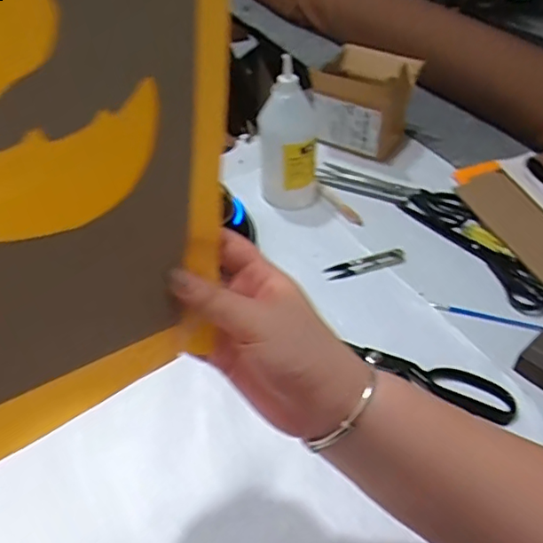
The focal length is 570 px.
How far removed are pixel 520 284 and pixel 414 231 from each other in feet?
0.531

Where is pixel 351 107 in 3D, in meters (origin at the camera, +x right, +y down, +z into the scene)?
(0.119, -0.242, 0.836)

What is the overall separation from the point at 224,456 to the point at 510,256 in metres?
0.415

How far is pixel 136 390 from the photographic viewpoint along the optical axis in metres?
0.561

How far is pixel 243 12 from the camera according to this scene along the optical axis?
1.341 m

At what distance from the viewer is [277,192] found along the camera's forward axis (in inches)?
30.20

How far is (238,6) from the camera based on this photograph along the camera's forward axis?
137.0cm

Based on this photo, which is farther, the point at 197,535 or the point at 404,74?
the point at 404,74

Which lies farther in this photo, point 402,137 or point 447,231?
point 402,137

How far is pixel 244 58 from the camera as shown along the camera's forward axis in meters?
1.995

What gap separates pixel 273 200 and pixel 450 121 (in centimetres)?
35.0

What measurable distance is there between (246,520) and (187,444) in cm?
8.8

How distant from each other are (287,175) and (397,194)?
16.6 centimetres

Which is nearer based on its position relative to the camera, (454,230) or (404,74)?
(454,230)

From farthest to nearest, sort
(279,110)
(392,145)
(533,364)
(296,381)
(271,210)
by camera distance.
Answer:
(392,145), (271,210), (279,110), (533,364), (296,381)

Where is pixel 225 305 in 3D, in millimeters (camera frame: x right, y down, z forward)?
(-27, 20, 334)

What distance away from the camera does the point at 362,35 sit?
1.146 metres

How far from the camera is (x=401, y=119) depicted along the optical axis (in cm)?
87.6

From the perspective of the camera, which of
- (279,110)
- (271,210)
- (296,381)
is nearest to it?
(296,381)

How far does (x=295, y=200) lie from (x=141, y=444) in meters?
0.385

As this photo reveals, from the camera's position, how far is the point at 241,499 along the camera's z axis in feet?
1.585

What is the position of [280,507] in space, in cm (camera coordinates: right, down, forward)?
(0.8, 19.9, 48.0)

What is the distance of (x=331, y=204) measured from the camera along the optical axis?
0.776 m
